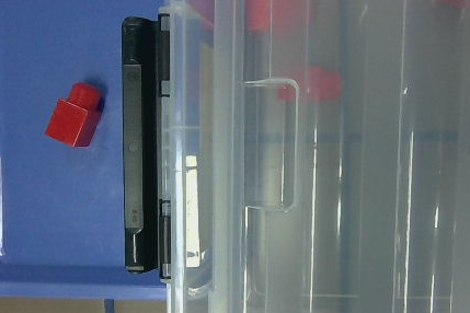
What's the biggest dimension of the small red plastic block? Best guess, 60 mm.
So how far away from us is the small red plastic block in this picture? 465 mm.
